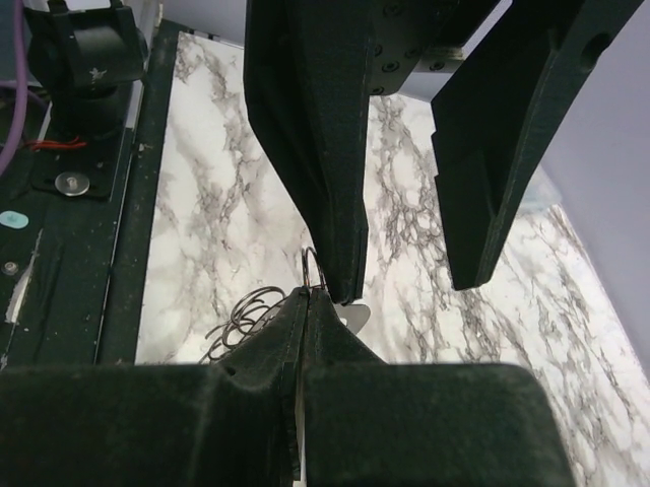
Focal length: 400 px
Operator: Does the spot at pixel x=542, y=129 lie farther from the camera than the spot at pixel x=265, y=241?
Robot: no
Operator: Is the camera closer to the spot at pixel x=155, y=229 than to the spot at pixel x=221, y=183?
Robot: yes
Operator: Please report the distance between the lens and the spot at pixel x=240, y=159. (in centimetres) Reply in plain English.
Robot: Somewhere near 50.8 centimetres.
